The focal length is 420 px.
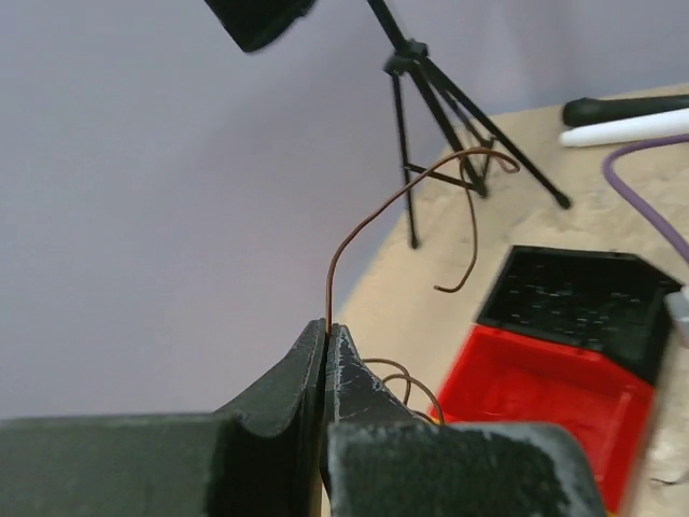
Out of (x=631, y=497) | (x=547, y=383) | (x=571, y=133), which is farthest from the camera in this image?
(x=571, y=133)

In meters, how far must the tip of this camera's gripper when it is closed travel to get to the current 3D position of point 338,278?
0.661

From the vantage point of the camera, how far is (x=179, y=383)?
65.0cm

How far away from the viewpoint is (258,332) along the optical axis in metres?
0.726

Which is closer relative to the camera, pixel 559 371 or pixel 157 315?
pixel 559 371

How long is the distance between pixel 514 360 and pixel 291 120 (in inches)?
20.72

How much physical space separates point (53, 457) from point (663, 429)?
50.5cm

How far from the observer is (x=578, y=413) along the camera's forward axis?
443mm

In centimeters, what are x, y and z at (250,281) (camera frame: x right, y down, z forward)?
(-17.1, 3.3, 70.9)

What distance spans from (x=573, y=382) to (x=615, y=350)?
0.183ft

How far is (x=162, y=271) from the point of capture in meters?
0.623

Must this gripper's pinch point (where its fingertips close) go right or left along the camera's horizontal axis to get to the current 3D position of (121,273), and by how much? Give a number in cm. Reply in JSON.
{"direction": "left", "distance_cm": 31.8}

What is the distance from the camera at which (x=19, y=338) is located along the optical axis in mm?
525

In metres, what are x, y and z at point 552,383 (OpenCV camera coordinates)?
(0.231, 0.140, 0.477)

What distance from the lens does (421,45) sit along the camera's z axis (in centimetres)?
56.0

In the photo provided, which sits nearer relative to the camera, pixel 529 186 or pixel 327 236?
pixel 529 186

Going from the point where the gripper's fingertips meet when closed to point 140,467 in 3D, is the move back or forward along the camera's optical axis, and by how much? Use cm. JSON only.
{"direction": "back", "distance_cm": 11.7}

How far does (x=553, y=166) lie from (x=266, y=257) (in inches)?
20.03

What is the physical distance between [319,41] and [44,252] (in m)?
0.555

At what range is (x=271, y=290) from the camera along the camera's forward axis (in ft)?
2.409

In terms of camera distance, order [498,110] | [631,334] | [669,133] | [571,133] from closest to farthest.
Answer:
[631,334]
[669,133]
[571,133]
[498,110]

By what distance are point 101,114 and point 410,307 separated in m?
0.529

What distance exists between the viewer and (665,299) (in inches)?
16.91

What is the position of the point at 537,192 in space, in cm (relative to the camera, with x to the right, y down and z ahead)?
(30.4, -11.4, 68.2)

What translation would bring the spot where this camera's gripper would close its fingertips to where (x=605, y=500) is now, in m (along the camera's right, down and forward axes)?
(0.226, 0.179, 0.207)

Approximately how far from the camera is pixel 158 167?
0.608 meters
